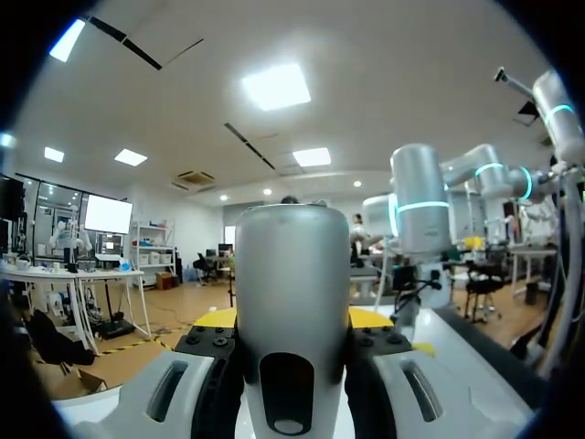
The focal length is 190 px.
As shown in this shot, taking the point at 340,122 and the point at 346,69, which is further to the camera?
the point at 340,122

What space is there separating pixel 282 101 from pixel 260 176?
2479 millimetres

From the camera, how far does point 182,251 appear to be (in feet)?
14.974

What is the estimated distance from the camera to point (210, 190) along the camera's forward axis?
4.673 m

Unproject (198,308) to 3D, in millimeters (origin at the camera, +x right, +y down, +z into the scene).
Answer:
(-1575, 1329, 2619)

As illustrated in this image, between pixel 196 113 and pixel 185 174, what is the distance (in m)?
2.086

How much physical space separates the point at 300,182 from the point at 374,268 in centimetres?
299.9

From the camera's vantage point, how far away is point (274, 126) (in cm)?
243.5

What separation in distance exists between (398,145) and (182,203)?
5.373 meters

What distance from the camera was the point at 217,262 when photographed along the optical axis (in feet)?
15.840

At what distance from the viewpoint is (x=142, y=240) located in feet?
11.137

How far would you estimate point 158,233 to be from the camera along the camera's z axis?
4023 millimetres

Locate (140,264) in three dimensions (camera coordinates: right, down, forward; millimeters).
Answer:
(-3432, 853, 3154)

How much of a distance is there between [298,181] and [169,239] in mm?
3624

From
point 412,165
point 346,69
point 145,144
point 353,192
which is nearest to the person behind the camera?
point 412,165

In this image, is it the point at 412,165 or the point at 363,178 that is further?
the point at 363,178

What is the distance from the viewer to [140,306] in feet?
7.040

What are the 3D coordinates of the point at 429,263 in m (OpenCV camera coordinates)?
(0.219, 0.063, 0.263)

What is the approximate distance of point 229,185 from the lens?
4550 millimetres

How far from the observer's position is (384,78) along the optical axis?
145.1 centimetres

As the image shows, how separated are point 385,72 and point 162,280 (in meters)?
5.178

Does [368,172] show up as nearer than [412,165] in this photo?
No

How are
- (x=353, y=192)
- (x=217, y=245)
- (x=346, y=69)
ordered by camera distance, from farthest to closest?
(x=217, y=245) → (x=353, y=192) → (x=346, y=69)
